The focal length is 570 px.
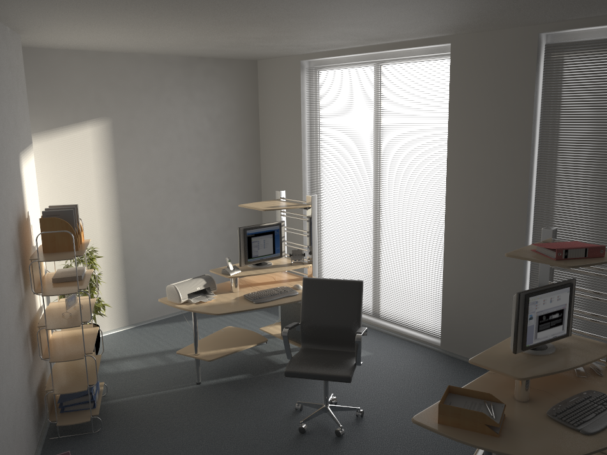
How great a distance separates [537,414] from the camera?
306cm

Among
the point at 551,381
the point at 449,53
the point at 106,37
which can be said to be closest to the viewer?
the point at 551,381

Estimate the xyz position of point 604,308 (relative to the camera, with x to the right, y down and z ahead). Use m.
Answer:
(2.37, 0.64, 4.46)

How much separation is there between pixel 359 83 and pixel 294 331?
108 inches

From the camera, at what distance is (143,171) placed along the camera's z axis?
6.24 meters

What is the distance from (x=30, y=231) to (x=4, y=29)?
4.85 ft

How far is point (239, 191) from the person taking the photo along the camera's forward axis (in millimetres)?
7155

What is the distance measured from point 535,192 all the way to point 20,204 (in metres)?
4.04

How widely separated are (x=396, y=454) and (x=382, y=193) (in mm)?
2928

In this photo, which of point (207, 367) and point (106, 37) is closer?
point (106, 37)

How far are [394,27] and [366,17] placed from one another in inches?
23.6

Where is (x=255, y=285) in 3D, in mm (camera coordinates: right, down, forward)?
(-458, 556, 5413)

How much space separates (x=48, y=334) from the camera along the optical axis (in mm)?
4403

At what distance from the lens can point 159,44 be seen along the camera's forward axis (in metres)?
5.31

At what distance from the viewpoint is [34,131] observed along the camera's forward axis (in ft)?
17.8

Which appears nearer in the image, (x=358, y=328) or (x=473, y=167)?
(x=358, y=328)

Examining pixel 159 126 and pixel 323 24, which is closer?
pixel 323 24

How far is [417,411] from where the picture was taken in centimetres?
450

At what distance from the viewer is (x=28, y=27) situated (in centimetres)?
414

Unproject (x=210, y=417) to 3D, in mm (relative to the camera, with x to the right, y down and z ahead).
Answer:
(-736, 1502, 4467)

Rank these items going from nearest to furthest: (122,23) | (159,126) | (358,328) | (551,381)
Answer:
(551,381), (122,23), (358,328), (159,126)

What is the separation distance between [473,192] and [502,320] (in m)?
1.17

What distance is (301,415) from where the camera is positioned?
4.48 meters
